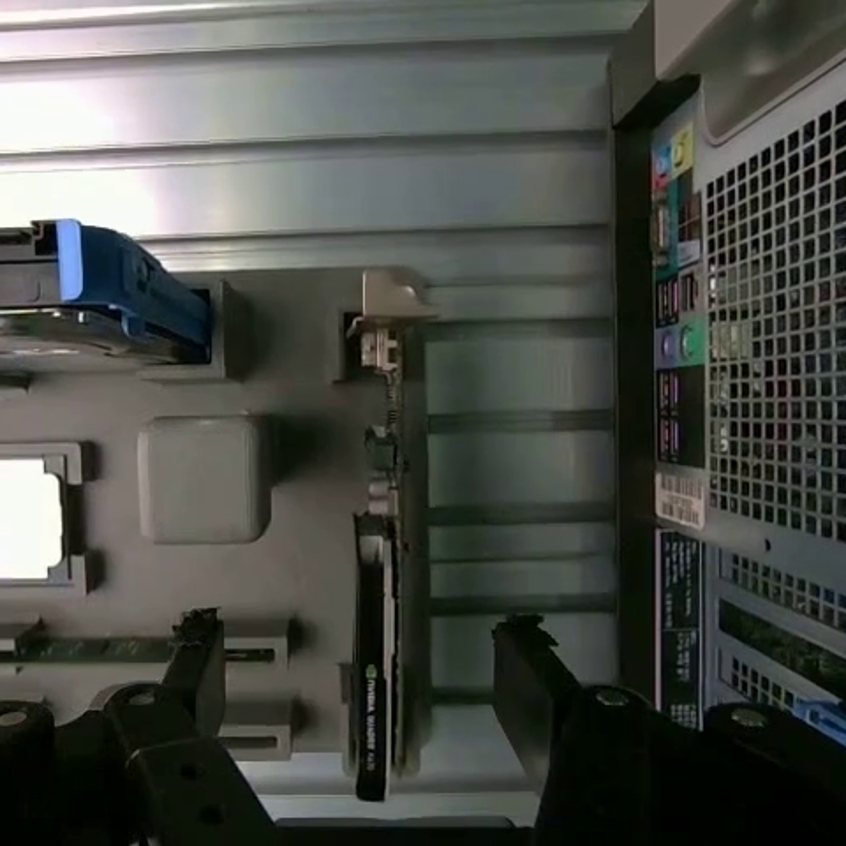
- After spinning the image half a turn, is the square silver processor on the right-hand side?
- yes
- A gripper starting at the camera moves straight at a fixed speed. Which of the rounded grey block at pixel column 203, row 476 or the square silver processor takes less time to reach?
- the rounded grey block
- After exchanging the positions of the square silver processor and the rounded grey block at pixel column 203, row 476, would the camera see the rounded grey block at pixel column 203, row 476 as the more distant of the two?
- yes
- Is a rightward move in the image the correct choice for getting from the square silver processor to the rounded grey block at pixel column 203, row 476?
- yes
